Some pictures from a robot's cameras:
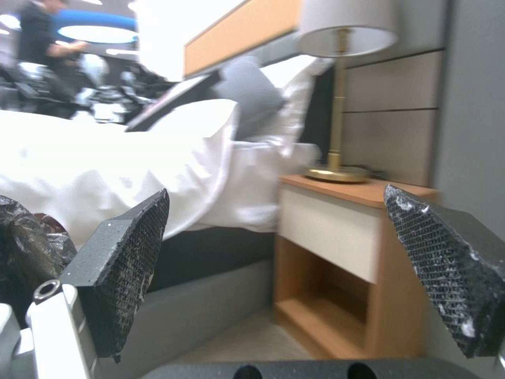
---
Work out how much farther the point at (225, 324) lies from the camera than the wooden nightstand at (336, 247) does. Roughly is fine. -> 281 millimetres
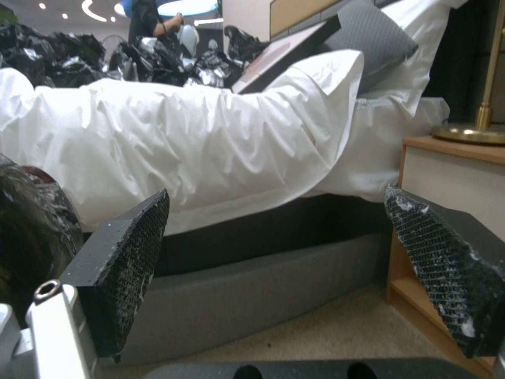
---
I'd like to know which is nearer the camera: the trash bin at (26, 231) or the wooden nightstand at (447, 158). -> the trash bin
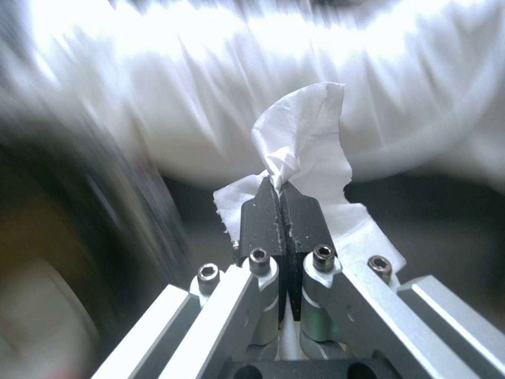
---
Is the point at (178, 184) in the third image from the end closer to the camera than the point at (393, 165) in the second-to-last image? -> yep
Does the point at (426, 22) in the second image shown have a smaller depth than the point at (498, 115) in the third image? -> nope
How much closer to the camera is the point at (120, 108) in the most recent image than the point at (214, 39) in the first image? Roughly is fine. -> 1449 millimetres
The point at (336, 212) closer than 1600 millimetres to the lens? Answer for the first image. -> yep
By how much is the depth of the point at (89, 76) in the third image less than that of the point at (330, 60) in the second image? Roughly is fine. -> 206 millimetres
